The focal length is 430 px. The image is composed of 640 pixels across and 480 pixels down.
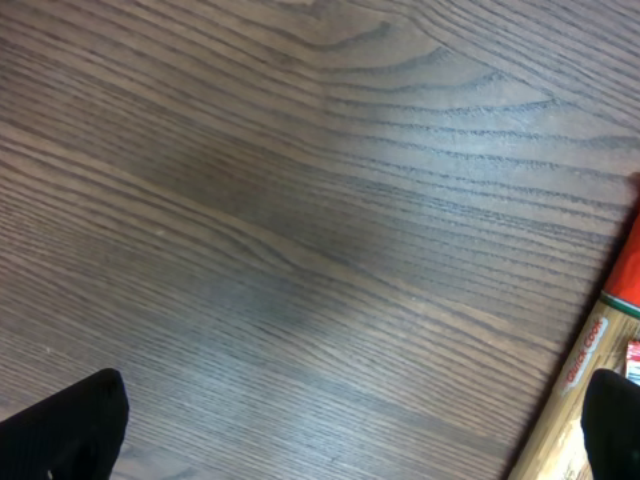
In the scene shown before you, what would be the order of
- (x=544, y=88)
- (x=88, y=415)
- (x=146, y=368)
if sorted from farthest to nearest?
(x=146, y=368) > (x=544, y=88) > (x=88, y=415)

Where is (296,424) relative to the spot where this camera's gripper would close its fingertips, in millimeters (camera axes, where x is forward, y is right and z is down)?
(170, -19, 79)

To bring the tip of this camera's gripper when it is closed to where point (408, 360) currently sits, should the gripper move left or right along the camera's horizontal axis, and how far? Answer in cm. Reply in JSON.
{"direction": "right", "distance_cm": 4.7}

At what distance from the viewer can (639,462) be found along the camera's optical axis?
0.221 feet

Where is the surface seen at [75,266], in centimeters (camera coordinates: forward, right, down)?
(25.3, -13.8, 1.5)

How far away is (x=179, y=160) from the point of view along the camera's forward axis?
23.5 cm

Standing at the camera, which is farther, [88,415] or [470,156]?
[470,156]

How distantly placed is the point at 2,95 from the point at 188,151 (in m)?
0.10

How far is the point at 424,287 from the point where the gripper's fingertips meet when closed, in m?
0.16

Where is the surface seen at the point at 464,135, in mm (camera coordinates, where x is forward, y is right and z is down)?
(222, 76, -55)

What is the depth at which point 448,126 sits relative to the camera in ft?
0.73

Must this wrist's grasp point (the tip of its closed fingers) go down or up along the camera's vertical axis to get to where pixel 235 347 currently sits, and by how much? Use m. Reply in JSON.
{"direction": "down", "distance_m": 0.029}

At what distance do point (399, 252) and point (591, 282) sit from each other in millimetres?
110

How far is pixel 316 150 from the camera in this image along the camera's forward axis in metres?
0.23

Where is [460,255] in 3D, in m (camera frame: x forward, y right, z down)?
(0.235, 0.078, 0.008)

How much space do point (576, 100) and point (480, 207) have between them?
72mm

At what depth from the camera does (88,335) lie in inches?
10.30

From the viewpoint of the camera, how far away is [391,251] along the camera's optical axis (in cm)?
23.8

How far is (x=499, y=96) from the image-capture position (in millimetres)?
216

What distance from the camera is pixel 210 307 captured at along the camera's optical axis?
0.827ft

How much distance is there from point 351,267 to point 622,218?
151mm

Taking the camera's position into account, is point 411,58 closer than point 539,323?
Yes

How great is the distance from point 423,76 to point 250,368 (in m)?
0.19

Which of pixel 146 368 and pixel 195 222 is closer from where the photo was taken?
pixel 195 222

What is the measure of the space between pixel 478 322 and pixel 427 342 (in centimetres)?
3.1

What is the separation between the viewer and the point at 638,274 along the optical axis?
0.680 ft

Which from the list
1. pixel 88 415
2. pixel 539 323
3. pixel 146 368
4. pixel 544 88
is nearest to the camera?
pixel 88 415
